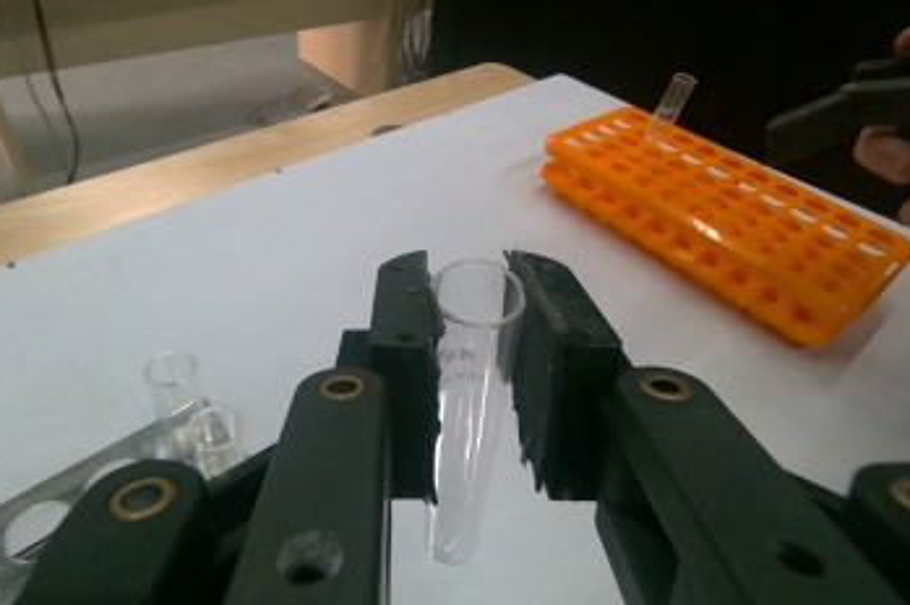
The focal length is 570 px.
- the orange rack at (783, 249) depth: 0.368 metres.
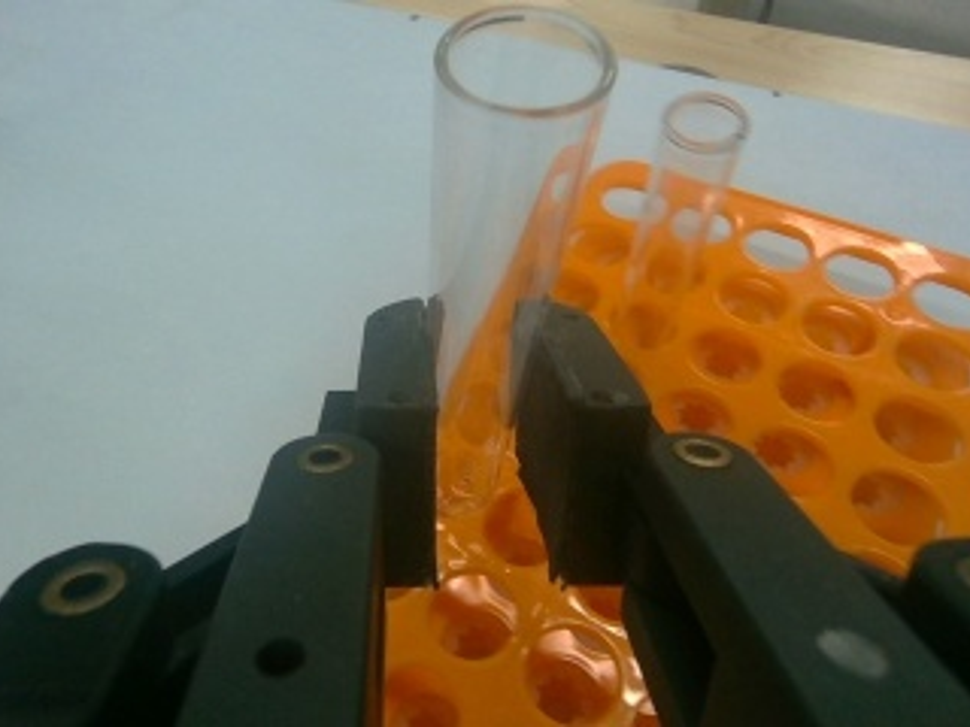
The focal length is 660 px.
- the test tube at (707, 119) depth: 0.122 metres.
